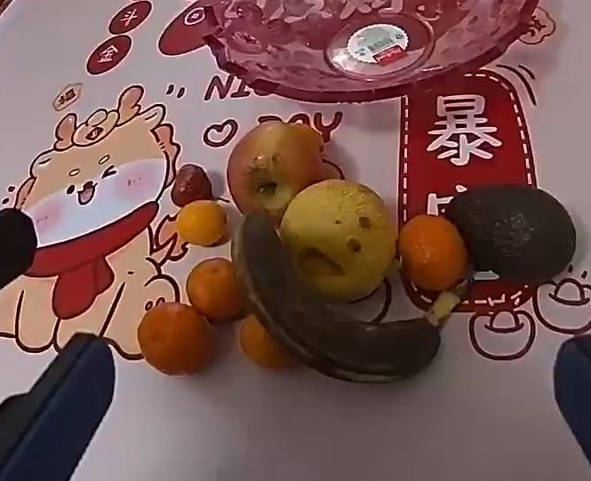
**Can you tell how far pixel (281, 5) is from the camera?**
Around 18.6 inches.

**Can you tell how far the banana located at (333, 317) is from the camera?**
Around 11.1 inches.

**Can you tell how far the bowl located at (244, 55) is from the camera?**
Around 16.2 inches.

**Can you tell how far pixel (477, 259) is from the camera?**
Around 12.0 inches.

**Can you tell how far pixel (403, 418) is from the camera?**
Around 11.6 inches.

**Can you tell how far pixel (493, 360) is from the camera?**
Around 11.7 inches.

